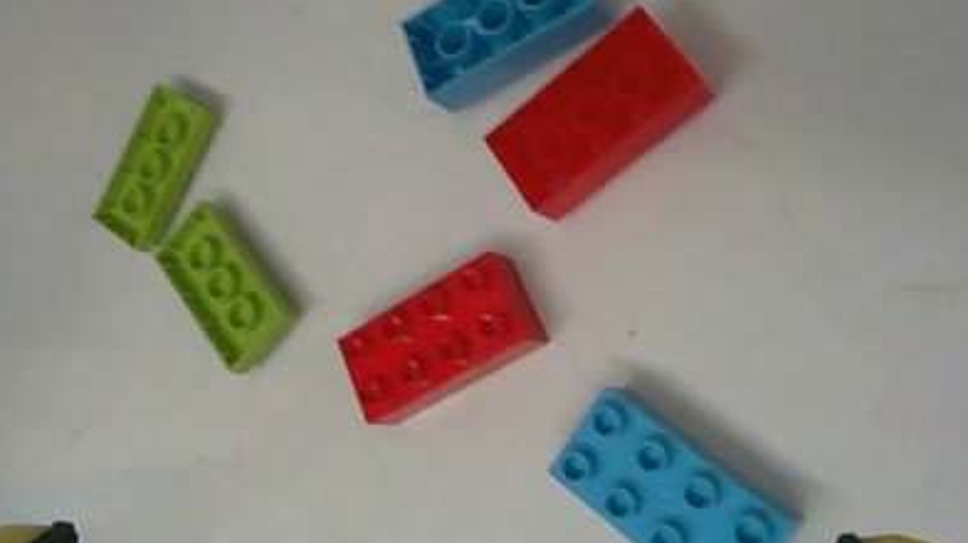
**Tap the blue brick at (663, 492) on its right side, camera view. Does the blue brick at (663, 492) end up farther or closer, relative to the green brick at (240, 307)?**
closer

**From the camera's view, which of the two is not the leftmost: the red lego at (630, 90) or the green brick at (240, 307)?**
the red lego

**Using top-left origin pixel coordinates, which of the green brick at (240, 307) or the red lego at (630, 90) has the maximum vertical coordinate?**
the green brick

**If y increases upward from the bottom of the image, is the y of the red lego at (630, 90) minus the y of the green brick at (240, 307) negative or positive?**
positive

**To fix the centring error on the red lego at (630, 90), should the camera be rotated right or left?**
right

